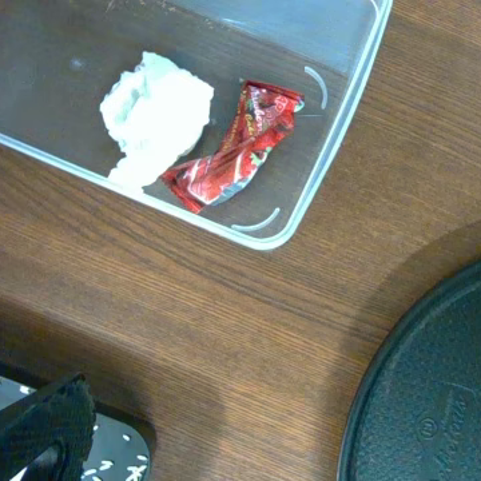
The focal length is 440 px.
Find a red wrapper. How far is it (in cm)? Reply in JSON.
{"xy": [205, 181], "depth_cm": 29.7}
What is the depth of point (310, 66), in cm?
35.2
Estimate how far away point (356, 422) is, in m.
0.30
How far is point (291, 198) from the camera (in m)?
0.33
